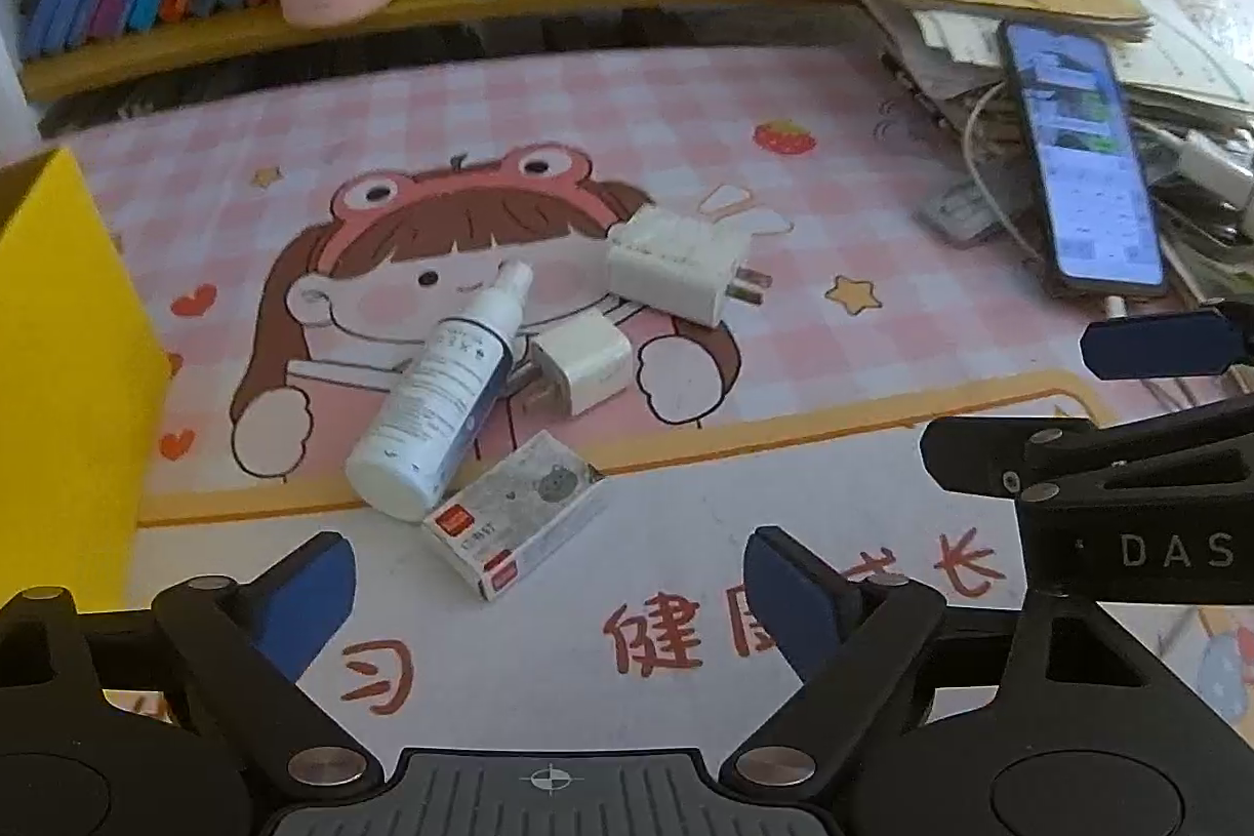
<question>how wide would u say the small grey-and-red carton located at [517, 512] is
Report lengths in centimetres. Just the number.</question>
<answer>3.4</answer>
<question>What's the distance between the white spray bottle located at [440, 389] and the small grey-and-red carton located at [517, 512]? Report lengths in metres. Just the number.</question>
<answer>0.049</answer>
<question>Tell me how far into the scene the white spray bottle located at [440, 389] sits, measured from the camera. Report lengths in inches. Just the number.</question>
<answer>10.0</answer>
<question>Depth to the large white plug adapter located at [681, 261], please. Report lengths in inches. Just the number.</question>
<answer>12.0</answer>
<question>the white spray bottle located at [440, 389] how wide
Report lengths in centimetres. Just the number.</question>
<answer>3.2</answer>
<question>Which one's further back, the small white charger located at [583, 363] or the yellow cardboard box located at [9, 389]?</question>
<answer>small white charger</answer>
